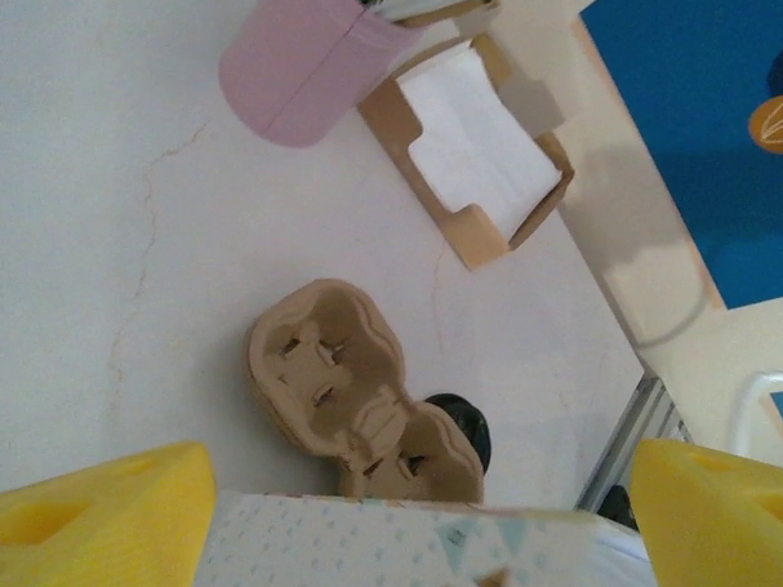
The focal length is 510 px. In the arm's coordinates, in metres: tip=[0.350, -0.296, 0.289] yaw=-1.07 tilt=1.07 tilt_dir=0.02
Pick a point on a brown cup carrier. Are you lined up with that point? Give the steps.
Brown cup carrier: pixel (325, 358)
Spot straight below the gripper: (117, 500)
Offset right in the image ≈ 0.115 m
Offset up in the image ≈ 0.099 m
Image right, in the arm's axes = (cos(yaw), sin(yaw)) = (cos(-1.07), sin(-1.07)) = (0.480, -0.877)
Image up, in the arm's axes = (-sin(yaw), cos(yaw)) = (0.877, 0.480)
Move = offset right × image right + offset up × image up = 0.115 × (0.480, -0.877) + 0.099 × (0.877, 0.480) = (0.142, -0.053) m
New position = tip + move = (0.350, -0.296) + (0.142, -0.053) = (0.492, -0.349) m
Distance to move = √(0.142² + (-0.053)²) = 0.152 m
Lined up (within 0.02 m)? 0.152 ≥ 0.02, so no
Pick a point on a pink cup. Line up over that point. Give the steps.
Pink cup: pixel (307, 54)
Spot straight below the gripper: (117, 500)
Offset right in the image ≈ 0.035 m
Offset up in the image ≈ 0.277 m
Image right, in the arm's axes = (cos(yaw), sin(yaw)) = (cos(-1.07), sin(-1.07)) = (0.480, -0.877)
Image up, in the arm's axes = (-sin(yaw), cos(yaw)) = (0.877, 0.480)
Move = offset right × image right + offset up × image up = 0.035 × (0.480, -0.877) + 0.277 × (0.877, 0.480) = (0.260, 0.102) m
New position = tip + move = (0.350, -0.296) + (0.260, 0.102) = (0.610, -0.194) m
Distance to move = √(0.260² + 0.102²) = 0.279 m
Lined up before moving (within 0.02 m)? 0.279 ≥ 0.02, so no
